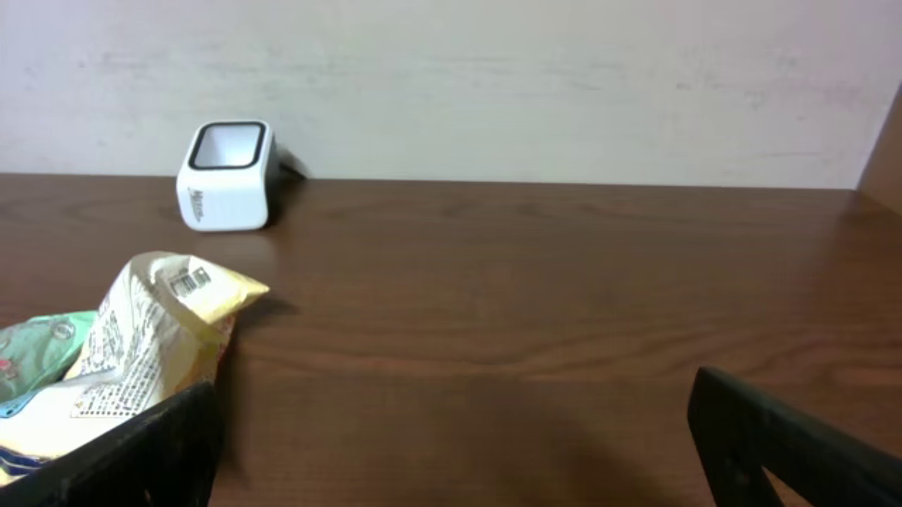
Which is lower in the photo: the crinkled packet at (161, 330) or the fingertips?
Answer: The fingertips.
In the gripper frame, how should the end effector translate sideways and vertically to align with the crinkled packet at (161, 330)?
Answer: 0.159 m to the left, then 0.073 m down.
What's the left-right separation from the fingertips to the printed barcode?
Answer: 0.180 m to the left.
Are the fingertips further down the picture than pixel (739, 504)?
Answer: No.
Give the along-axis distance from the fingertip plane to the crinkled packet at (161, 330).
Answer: 0.138 m.
